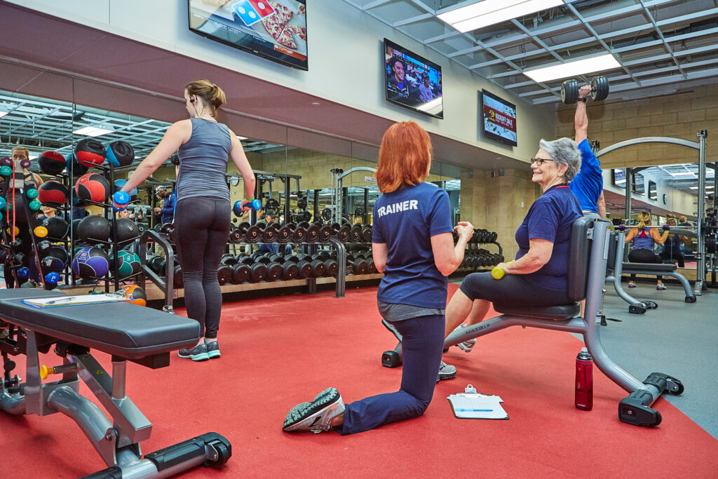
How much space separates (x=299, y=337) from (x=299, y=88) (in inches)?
105

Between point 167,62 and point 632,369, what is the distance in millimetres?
4095

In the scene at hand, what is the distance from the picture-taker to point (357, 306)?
15.8ft

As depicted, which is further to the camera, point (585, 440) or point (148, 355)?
point (585, 440)

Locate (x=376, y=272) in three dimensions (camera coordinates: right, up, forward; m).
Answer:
(0.26, -0.49, 6.85)

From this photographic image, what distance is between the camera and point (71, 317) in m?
1.12

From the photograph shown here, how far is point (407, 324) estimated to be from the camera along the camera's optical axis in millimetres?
1602

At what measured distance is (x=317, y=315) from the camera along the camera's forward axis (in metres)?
4.15

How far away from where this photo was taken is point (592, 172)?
315cm

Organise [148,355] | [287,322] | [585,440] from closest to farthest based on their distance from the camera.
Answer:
[148,355], [585,440], [287,322]

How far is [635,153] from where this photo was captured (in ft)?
29.1

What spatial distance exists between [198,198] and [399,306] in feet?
4.21

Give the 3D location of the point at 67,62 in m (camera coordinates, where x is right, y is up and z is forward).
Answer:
(-2.54, 1.54, 4.02)

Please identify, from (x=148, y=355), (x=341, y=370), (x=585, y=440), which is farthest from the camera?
(x=341, y=370)

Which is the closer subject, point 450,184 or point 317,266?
point 317,266

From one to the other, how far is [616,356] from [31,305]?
9.65ft

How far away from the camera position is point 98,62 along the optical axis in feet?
13.1

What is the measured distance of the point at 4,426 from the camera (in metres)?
1.58

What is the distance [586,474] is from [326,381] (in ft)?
3.80

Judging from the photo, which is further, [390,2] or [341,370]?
[390,2]

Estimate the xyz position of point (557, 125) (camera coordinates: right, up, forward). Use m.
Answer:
(4.22, 2.43, 9.78)

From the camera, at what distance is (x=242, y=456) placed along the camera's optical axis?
4.65 feet

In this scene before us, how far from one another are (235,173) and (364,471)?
4658mm
